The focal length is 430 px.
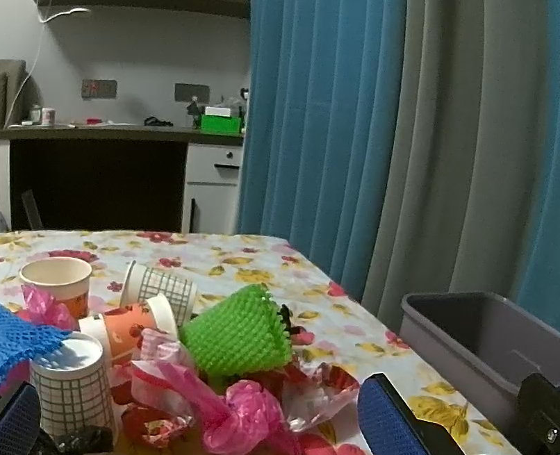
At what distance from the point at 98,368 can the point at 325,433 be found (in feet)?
0.627

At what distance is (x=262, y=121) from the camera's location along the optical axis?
4.653ft

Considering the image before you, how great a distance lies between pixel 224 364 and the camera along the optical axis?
308mm

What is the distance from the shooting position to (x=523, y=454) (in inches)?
13.09

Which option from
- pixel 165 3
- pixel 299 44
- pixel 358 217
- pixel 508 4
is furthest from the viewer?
pixel 165 3

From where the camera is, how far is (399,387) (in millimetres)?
400

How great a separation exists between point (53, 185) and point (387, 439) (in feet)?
6.058

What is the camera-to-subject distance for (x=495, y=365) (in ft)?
1.925

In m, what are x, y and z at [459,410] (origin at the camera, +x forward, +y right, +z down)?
(0.370, 0.188, 0.174)

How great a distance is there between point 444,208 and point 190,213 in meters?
1.101

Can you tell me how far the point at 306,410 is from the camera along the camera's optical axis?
1.018ft

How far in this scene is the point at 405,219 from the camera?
0.702m

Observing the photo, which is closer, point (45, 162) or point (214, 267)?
point (214, 267)

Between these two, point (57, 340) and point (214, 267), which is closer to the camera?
point (57, 340)

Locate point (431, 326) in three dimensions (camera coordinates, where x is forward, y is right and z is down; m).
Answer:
(0.454, 0.177, 0.108)

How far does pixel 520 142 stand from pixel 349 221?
15.90 inches

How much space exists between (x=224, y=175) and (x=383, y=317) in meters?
1.003

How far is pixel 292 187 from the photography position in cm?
120.0

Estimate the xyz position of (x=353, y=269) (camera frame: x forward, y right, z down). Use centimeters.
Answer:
(85.0, 15.1, 8.3)

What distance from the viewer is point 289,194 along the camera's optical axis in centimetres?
121.7

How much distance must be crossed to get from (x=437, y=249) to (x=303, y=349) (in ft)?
1.192

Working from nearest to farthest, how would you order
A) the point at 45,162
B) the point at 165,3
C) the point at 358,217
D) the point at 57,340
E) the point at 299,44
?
the point at 57,340, the point at 358,217, the point at 299,44, the point at 45,162, the point at 165,3
